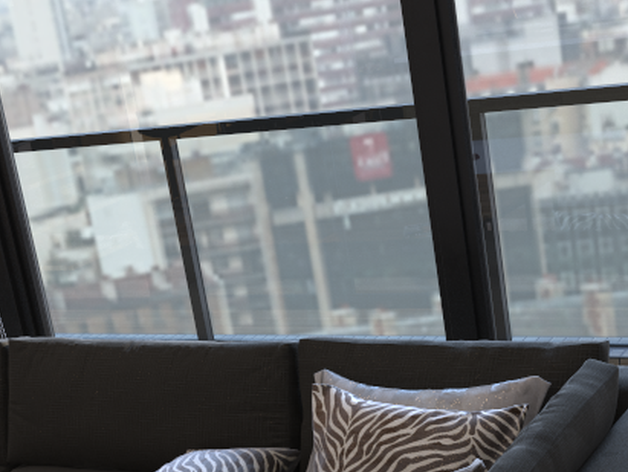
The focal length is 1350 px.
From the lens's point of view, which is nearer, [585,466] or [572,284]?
[585,466]

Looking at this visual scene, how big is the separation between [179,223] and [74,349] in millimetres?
567

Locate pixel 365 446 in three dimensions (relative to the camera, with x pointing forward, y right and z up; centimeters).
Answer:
(284, 11, -45)

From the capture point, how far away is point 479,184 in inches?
141

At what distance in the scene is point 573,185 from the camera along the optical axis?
3448 millimetres

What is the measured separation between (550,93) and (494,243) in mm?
426

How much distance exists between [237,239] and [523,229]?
35.0 inches

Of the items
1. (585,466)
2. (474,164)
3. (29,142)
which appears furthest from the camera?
(29,142)

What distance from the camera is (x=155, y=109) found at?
4.02m

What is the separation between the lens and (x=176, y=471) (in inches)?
123

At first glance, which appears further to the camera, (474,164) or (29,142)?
(29,142)

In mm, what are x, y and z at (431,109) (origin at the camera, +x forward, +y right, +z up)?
(3544, 302, 323)

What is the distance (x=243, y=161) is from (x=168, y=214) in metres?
0.33

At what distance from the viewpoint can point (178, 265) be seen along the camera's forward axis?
162 inches

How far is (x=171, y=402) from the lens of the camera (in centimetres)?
348

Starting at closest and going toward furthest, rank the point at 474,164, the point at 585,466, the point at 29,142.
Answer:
the point at 585,466, the point at 474,164, the point at 29,142

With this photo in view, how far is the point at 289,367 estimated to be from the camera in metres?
3.35

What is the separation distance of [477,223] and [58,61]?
141cm

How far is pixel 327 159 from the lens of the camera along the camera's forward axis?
12.4ft

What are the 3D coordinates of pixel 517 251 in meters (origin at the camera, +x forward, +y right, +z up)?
(3.57, 0.53, -0.04)

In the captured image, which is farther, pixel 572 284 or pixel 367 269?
pixel 367 269

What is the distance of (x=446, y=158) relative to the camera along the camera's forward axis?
3.56 m

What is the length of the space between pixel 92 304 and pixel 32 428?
0.70 metres
